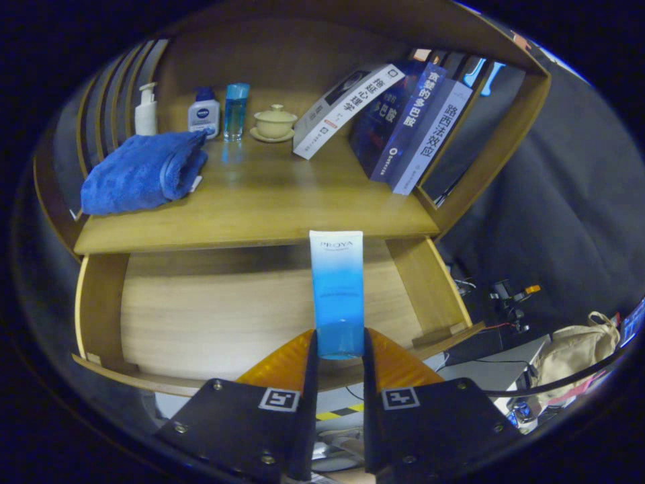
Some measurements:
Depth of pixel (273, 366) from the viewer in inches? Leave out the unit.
3.6
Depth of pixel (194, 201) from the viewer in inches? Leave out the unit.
9.6
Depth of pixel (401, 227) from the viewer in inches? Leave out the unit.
11.3
